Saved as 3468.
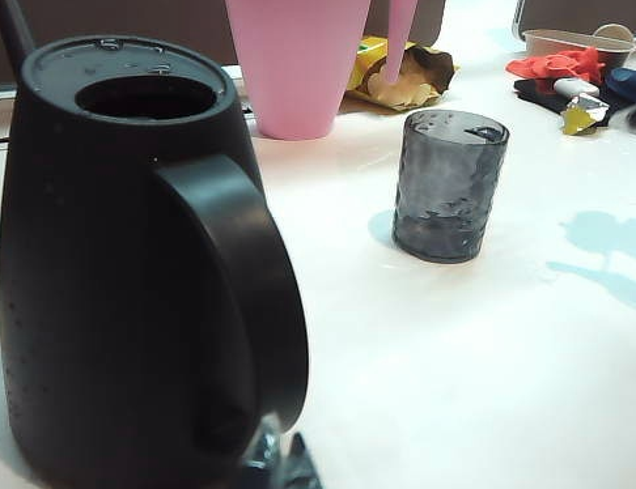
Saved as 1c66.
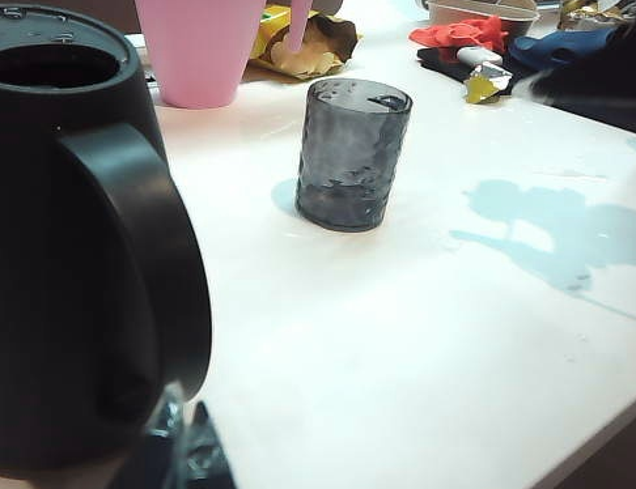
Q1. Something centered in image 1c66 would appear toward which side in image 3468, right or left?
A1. Right

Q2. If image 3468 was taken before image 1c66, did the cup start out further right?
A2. Yes

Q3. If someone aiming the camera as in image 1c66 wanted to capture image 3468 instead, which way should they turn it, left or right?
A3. Left

